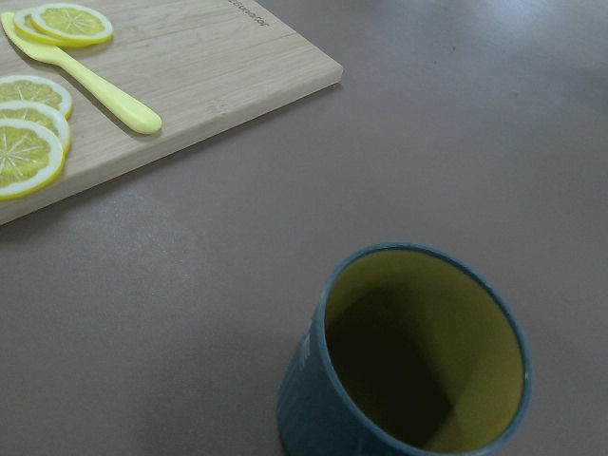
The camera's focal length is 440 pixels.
<question>I want to know how far the spot at (156, 23) is from the camera. Tell me briefly.</question>
<answer>Somewhere near 386 millimeters.</answer>
<question>Depth reading at the spot at (512, 158)? Tell me briefly.</question>
<answer>Estimated at 418 millimeters.</answer>
<question>Is the camera more than 490 millimeters away from the spot at (551, 271)? Write 1 for yes and 0 for no.</question>
<answer>0</answer>
<question>i need the depth for the spot at (187, 254)
Tell me briefly.</question>
<answer>Approximately 270 millimeters.</answer>
<question>Estimate the distance from the camera to the spot at (244, 67). Tell me briefly.</question>
<answer>Approximately 377 millimeters.</answer>
